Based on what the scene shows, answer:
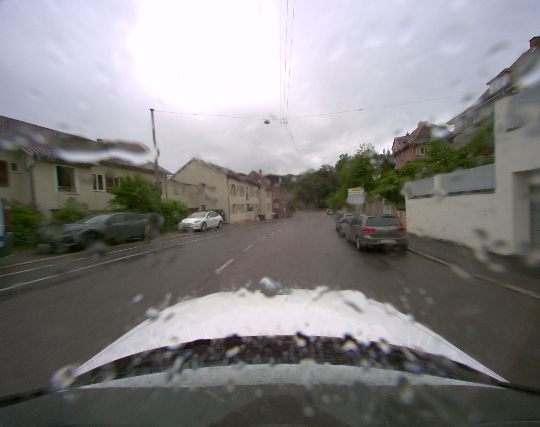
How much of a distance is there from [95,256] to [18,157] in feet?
36.7

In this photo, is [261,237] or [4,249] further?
[261,237]

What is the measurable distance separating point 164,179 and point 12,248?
18433 mm

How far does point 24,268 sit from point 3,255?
535 mm

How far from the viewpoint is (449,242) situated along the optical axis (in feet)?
26.4

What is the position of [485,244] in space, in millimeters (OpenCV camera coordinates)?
(7168, 1063, 6846)

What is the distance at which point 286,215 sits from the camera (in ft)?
188

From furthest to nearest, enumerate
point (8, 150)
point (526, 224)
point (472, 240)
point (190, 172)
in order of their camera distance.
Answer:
point (190, 172)
point (8, 150)
point (472, 240)
point (526, 224)

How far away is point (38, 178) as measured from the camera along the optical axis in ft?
39.2

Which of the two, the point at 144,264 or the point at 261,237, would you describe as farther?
the point at 261,237

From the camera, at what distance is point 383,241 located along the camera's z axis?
23.9ft

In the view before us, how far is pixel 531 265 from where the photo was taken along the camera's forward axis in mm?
4848

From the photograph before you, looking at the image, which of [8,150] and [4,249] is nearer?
[4,249]

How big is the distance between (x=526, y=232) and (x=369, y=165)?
2823 cm

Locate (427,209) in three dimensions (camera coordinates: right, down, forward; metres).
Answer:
(7.58, -0.16, 9.97)

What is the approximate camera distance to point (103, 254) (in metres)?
7.28

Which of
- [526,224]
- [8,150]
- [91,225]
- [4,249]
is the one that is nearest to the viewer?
[4,249]

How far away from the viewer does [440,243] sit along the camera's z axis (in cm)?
795

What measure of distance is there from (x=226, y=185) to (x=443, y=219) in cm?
2369

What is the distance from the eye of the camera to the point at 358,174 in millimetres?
35265

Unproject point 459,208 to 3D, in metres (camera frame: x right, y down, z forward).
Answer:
(7.25, -0.15, 7.89)

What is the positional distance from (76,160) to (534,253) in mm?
22351

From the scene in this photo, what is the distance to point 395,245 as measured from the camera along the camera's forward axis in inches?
290
